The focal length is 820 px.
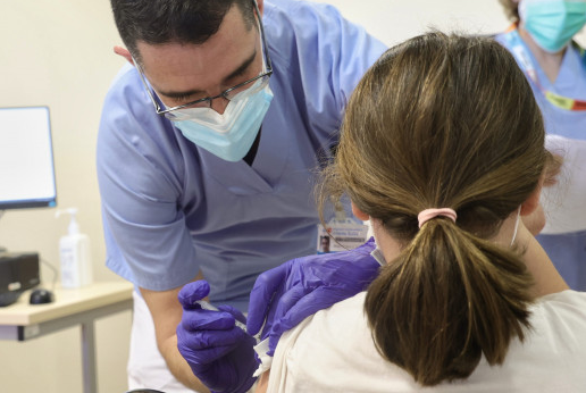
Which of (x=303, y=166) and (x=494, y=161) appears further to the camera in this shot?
(x=303, y=166)

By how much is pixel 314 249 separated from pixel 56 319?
3.06 feet

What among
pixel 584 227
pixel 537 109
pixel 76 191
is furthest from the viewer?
pixel 76 191

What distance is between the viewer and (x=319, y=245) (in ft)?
4.78

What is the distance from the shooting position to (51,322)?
2205 mm

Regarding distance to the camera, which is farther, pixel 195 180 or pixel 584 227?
pixel 584 227

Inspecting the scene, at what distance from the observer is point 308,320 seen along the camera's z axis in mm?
904

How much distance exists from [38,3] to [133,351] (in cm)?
194

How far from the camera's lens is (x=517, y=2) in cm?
220

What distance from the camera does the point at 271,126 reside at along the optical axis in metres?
1.44

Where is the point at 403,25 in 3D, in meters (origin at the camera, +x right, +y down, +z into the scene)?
(0.43, -0.68, 3.26)

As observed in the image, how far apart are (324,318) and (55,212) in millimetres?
2513

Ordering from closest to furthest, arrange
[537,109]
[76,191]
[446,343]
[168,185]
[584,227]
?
[446,343]
[537,109]
[168,185]
[584,227]
[76,191]

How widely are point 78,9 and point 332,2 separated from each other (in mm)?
1074

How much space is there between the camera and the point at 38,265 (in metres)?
2.49

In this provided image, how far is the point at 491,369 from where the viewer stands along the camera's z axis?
0.75 m

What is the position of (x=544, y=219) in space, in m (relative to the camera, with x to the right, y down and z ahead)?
(0.31, 0.03, 1.04)

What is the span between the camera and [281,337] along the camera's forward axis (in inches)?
36.6

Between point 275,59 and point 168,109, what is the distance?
0.93 feet

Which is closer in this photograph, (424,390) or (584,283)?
(424,390)

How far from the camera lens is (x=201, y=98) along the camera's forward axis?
1.19 m

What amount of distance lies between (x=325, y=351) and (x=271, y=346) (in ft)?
0.53

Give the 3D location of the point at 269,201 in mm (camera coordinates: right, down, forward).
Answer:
(-44, 9, 1518)
